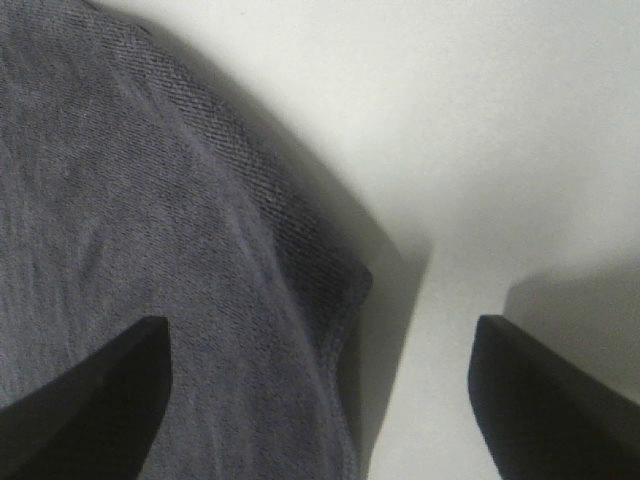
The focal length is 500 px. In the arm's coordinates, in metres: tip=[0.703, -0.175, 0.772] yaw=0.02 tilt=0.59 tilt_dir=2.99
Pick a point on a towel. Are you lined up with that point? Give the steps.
Towel: pixel (120, 200)
Spot straight below the gripper: (353, 326)
Gap right in the picture ≈ -0.126 m
Gap up in the picture ≈ 0.014 m
Picture right, in the arm's axes = (cos(yaw), sin(yaw)) = (cos(0.02), sin(0.02)) = (1.000, 0.020)
Picture up, in the arm's axes = (-sin(yaw), cos(yaw)) = (-0.020, 1.000)
Move = gap right × picture right + gap up × picture up = -0.126 × (1.000, 0.020) + 0.014 × (-0.020, 1.000) = (-0.126, 0.011) m
Target = tip + move = (0.703, -0.175) + (-0.126, 0.011) = (0.577, -0.164) m
Distance to move = √((-0.126)² + 0.011²) = 0.126 m
Lined up (within 0.02 m)? 0.126 ≥ 0.02, so no
